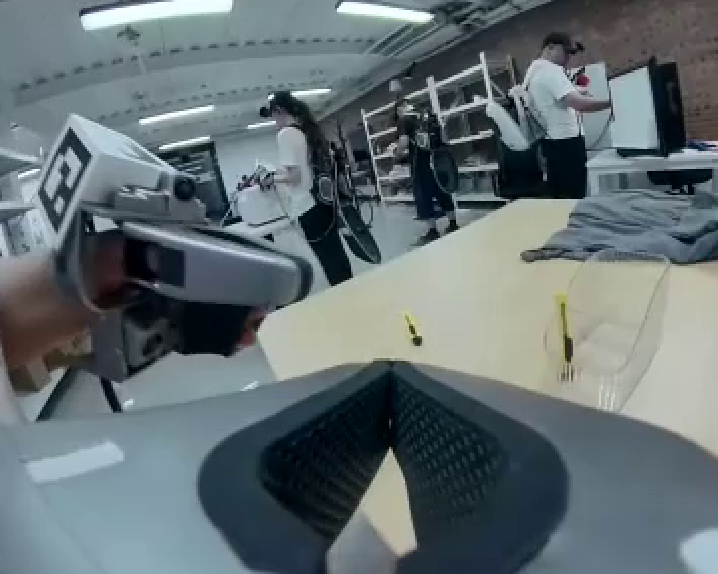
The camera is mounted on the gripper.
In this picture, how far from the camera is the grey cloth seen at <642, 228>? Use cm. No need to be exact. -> 48 centimetres
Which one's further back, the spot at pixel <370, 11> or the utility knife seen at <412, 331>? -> the spot at pixel <370, 11>
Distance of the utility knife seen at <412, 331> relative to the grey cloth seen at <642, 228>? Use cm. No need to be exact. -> 55 centimetres
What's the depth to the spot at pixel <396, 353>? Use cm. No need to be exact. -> 46 centimetres
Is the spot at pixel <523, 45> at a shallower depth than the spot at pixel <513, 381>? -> nope
